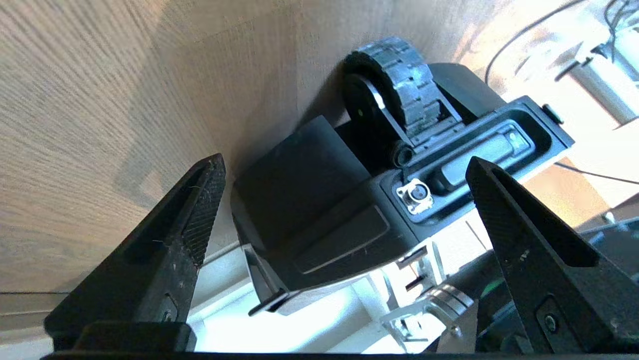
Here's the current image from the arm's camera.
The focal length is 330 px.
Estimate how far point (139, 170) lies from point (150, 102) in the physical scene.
Going straight from point (150, 102) to point (139, 170) covers 11.7 cm.
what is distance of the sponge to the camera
I can't find the sponge in this picture.
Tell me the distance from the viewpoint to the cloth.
I can't tell, because I don't see any cloth.
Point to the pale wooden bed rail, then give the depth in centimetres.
I can't spot any pale wooden bed rail.
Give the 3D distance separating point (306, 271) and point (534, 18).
The actual distance between point (306, 271) and point (534, 18) is close to 70.8 cm.
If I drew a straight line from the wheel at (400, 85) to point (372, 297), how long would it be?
The real-world distance between the wheel at (400, 85) and point (372, 297) is approximately 88.0 cm.
